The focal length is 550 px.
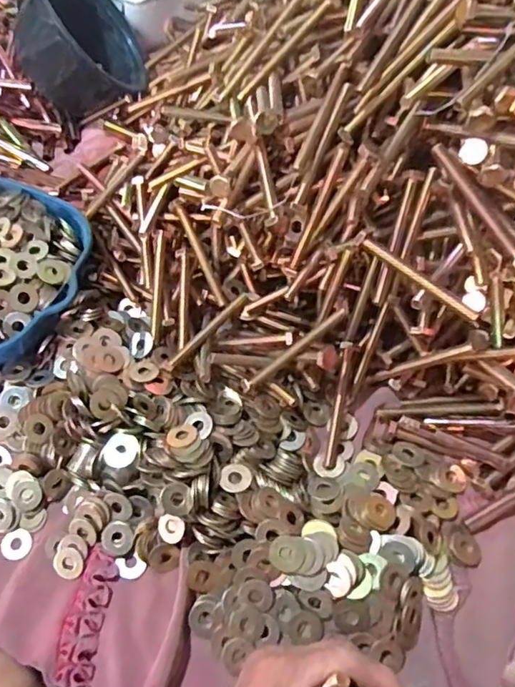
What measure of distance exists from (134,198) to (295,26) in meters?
0.20

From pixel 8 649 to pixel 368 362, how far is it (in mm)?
365

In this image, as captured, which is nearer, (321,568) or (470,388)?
(321,568)

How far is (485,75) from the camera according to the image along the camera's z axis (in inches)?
16.08

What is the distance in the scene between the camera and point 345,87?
0.45m

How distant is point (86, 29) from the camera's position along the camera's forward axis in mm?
671

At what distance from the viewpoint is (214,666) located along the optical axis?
37.8cm

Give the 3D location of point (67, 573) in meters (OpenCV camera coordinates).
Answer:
(-0.150, 0.182, 0.404)

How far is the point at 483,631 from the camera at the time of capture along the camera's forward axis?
402 mm

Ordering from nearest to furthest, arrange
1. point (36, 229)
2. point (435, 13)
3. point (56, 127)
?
point (435, 13), point (36, 229), point (56, 127)

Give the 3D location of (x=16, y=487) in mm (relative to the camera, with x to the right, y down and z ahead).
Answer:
(-200, 120, 426)

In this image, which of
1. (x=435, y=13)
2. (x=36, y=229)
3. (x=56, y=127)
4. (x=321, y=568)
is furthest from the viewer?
(x=56, y=127)

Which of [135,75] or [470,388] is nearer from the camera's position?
[470,388]

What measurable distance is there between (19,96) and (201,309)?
1.320 feet

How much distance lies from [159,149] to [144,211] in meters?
0.09

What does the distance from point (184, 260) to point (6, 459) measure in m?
0.24

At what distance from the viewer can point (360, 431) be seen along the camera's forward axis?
0.47m

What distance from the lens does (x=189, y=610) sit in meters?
0.39

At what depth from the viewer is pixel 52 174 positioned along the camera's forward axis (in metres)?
0.64

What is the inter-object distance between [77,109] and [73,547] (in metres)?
0.52

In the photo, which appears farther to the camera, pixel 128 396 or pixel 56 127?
pixel 56 127

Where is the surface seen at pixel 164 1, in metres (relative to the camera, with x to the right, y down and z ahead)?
(-0.124, -0.433, 0.731)

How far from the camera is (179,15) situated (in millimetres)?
751
